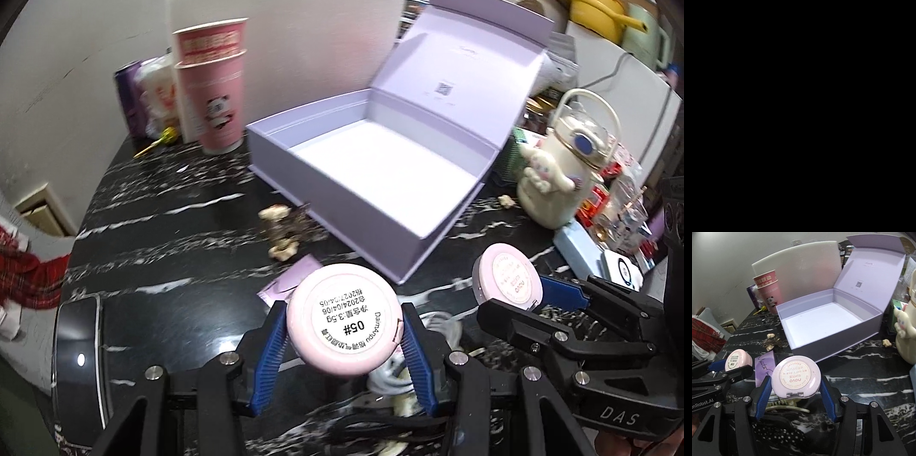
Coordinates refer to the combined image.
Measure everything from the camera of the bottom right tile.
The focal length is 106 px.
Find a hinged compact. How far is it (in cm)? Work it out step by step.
Position in the image: (796, 378)
Endpoints: (771, 377), (821, 376)
Size in the image = √((821 − 771)² + (377 − 376)²) = 50 px
Actual size ≈ 5.6 cm
Depth = focal length × actual size / size in the image = 106 × 5.6 / 50 = 11.9 cm
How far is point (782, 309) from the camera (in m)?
0.339
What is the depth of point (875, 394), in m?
0.130
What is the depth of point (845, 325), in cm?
25.9
